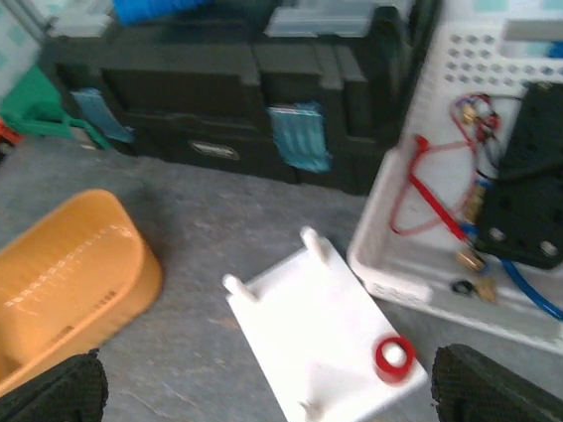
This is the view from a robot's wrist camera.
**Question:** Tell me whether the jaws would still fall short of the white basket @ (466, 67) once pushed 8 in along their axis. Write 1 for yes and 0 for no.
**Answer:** 1

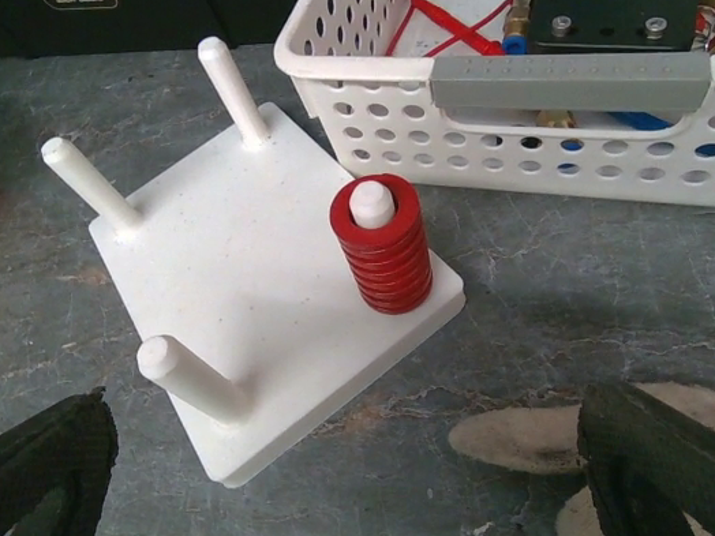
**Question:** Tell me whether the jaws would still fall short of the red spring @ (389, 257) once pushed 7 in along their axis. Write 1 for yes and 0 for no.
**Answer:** 0

